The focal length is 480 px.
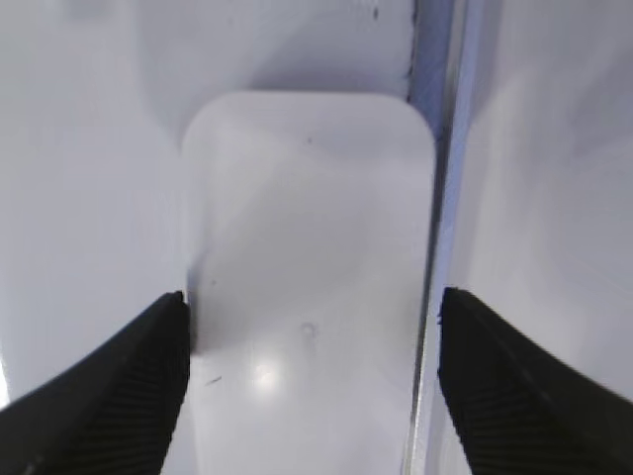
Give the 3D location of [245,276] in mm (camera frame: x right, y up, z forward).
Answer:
(-19, -15, 126)

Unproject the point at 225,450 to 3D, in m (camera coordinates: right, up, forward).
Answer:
(-0.027, -0.068, 0.143)

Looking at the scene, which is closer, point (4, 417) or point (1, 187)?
point (4, 417)

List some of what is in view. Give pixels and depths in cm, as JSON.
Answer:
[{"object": "eraser", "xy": [307, 199], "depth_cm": 12.2}, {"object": "frame rail", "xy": [444, 199], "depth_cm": 16.3}]

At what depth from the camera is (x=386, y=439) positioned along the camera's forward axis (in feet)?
0.482

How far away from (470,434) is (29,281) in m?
0.142

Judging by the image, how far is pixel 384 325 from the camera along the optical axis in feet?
0.438

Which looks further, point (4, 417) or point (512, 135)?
point (512, 135)

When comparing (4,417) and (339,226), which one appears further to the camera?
(339,226)

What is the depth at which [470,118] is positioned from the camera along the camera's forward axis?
6.15 inches

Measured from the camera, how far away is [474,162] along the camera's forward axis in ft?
0.530

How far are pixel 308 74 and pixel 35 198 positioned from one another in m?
0.092

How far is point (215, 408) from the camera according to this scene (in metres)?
0.138

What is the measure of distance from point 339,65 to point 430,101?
30 mm

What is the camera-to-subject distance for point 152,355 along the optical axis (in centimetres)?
9.6

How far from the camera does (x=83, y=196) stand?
0.152m

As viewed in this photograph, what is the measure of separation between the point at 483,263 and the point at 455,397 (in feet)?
0.247

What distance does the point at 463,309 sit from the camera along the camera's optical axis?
108mm
